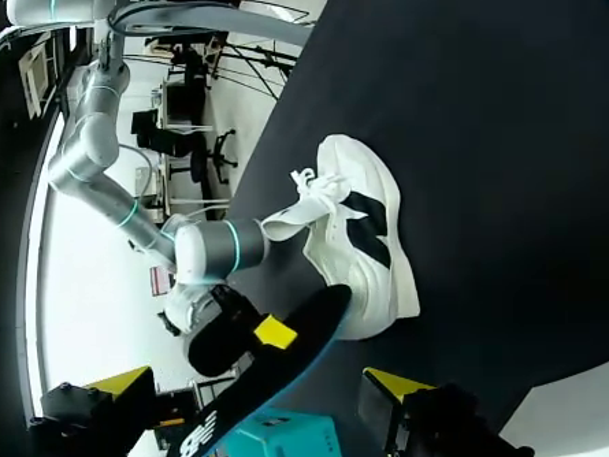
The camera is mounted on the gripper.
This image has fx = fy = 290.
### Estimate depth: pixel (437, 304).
Estimated at 1 ft.

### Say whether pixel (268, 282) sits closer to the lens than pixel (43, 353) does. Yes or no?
Yes.

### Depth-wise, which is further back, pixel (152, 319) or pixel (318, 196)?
The more distant is pixel (152, 319).

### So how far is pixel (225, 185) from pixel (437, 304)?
My estimate is 11 ft.

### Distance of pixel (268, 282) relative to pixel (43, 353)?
Somewhere around 11 ft.

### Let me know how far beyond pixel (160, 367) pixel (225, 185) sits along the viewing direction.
That's about 3 ft.

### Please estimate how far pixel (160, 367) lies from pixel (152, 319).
Estimated: 2 ft.

